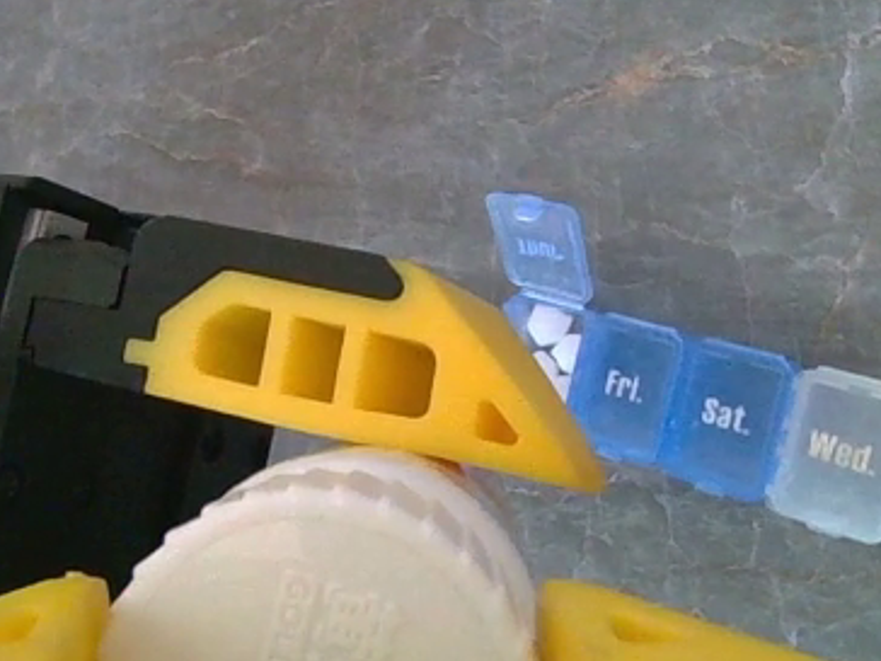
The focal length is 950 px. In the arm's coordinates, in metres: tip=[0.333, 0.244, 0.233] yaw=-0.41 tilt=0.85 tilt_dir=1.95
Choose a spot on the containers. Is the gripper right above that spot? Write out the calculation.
Containers: at (715, 405)
Spot straight below the gripper: (328, 626)
Error right in the image ≈ -0.018 m, after correcting for the viewing angle (in raw pixels, the point is right of the landing spot)
Error up in the image ≈ 0.016 m
Image right, in the arm's axes = (cos(yaw), sin(yaw)) = (cos(-0.41), sin(-0.41)) = (0.917, -0.399)
Image up, in the arm's axes = (-sin(yaw), cos(yaw)) = (0.399, 0.917)
Move = error right × image right + error up × image up = -0.018 × (0.917, -0.399) + 0.016 × (0.399, 0.917) = (-0.010, 0.022) m
Goal = tip + move = (0.333, 0.244) + (-0.010, 0.022) = (0.323, 0.266) m
Length of the move = √((-0.010)² + 0.022²) = 0.024 m
Lined up (within 0.02 m)? 0.024 ≥ 0.02, so no
